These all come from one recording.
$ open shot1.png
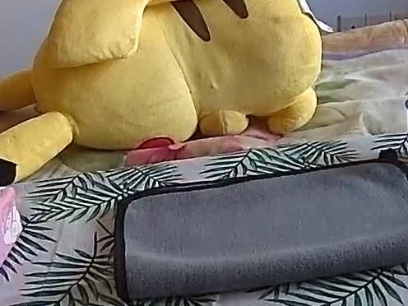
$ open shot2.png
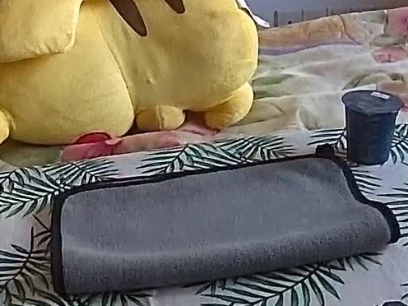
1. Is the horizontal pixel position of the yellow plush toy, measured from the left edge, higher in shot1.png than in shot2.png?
yes
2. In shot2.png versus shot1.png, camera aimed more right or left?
right
